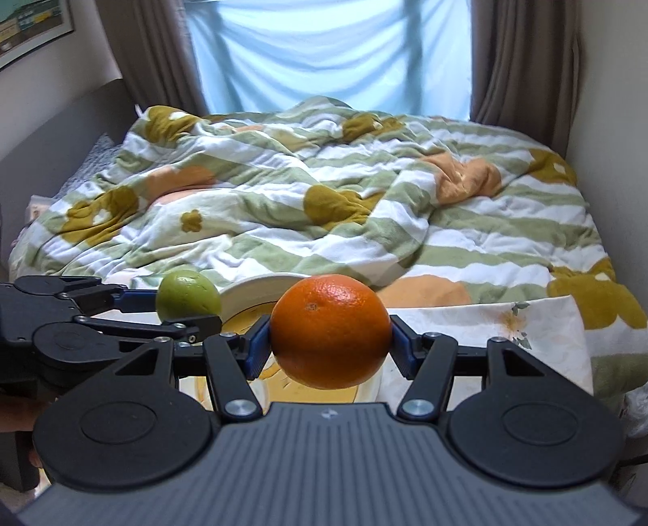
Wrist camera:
<question>Tell me how wide the small orange fruit is. Roughly is fine.</question>
<answer>Best guess: 5 cm.</answer>
<question>Looking at this photo, what's the depth of the small orange fruit? Roughly is fine.</question>
<answer>The small orange fruit sits about 11 cm away.</answer>
